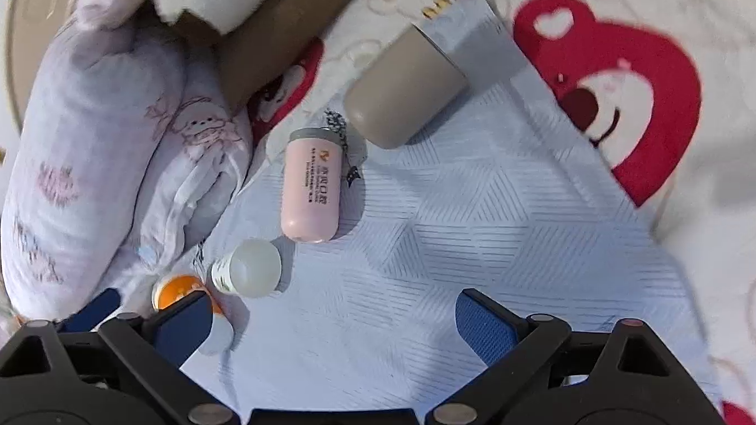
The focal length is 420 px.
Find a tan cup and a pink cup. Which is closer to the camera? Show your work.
Tan cup: at (404, 89), depth ≈ 34.5 cm
Pink cup: at (309, 189), depth ≈ 41.7 cm
Compare the depths: 34.5 < 41.7
Closer: tan cup
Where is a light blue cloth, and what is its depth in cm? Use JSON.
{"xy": [442, 261], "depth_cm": 33.8}
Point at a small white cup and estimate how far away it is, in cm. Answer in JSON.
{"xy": [251, 266], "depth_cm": 47.2}
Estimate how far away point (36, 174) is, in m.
0.520
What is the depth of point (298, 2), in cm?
54.5
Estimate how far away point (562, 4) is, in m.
0.327
